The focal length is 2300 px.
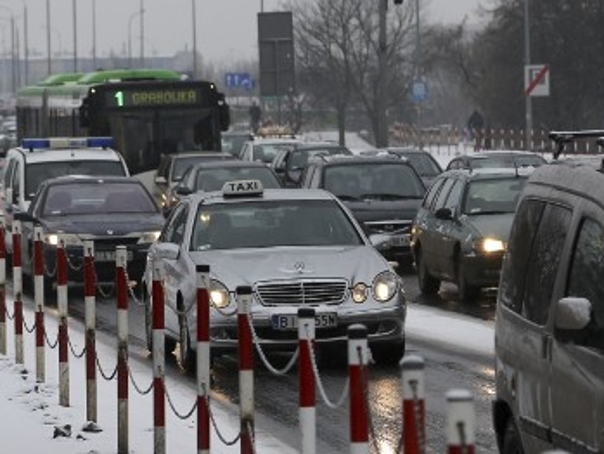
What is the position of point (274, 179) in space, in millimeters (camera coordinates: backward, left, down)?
(-37259, 447, -769)

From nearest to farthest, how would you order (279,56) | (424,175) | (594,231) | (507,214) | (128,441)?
(594,231) < (128,441) < (507,214) < (424,175) < (279,56)

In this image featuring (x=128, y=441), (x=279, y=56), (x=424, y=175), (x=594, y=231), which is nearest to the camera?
(x=594, y=231)

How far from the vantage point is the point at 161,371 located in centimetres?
1218

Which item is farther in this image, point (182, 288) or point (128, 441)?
point (182, 288)

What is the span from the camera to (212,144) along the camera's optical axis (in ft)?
153

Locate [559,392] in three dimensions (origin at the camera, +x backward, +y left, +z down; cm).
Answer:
(-999, -112, 72)

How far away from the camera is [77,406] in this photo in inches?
658

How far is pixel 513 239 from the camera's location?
11.6 metres

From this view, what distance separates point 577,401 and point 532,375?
2.63 feet

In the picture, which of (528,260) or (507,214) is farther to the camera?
(507,214)

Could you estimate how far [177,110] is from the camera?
153 ft

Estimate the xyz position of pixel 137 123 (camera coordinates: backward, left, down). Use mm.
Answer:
(-46335, 3302, -2067)

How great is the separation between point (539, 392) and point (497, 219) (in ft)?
58.4

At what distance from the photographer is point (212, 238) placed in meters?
20.3

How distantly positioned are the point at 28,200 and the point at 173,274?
12512mm

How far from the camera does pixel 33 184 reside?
32740 mm

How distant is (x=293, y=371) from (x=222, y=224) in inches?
65.7

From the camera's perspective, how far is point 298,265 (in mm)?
19375

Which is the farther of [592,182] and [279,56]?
[279,56]

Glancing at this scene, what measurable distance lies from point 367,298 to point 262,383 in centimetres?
127

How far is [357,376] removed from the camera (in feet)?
25.3

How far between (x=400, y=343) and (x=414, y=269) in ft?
48.7
